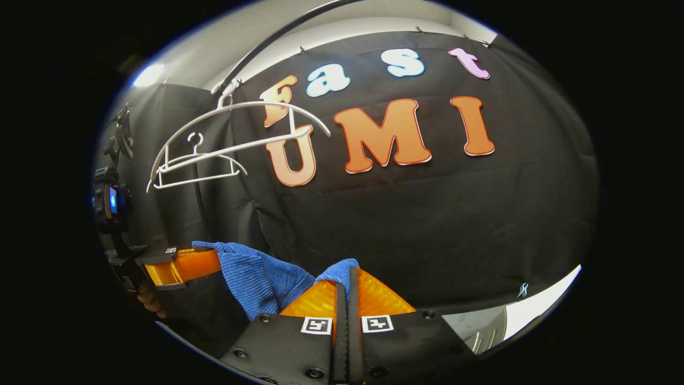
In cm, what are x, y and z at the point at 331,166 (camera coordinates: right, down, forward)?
(-6.0, -16.0, 78.7)

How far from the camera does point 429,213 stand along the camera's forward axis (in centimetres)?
71.0

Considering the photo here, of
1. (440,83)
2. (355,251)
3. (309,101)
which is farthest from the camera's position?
(355,251)

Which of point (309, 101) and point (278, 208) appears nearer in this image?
point (309, 101)

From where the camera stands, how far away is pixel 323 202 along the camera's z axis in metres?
0.86

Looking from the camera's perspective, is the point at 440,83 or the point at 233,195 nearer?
the point at 440,83

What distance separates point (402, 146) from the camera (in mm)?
671

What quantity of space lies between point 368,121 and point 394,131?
0.414ft

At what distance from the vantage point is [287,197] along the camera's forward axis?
931mm

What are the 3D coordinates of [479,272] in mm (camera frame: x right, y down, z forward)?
(805, 510, 690)

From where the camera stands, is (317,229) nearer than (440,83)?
No

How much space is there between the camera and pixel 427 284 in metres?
0.83

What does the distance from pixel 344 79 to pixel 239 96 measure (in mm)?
819

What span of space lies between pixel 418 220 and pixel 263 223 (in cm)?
93.7

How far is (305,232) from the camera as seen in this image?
96.9 centimetres

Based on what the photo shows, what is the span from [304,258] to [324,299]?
3.535ft

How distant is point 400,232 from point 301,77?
111.0cm

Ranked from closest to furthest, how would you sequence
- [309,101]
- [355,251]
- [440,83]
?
[440,83] < [309,101] < [355,251]

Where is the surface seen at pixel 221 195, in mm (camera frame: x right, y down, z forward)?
(-713, -10, 821)

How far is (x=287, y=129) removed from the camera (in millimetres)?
804

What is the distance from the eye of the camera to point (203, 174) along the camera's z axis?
2.435 ft

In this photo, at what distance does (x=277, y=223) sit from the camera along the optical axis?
1.03 meters

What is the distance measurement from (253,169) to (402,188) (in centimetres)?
85.8
